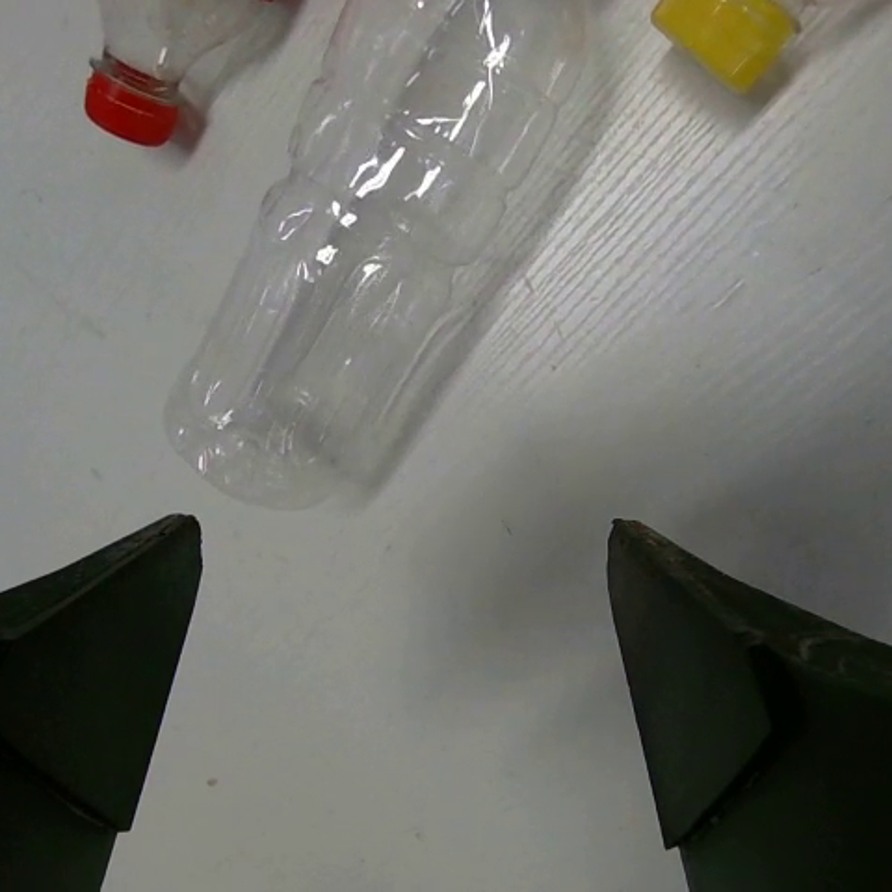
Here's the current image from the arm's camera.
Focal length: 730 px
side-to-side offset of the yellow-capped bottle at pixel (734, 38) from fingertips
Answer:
7.8 centimeters right
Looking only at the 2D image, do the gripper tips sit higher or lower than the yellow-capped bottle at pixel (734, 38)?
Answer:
lower
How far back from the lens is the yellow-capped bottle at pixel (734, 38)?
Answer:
17.3 centimeters
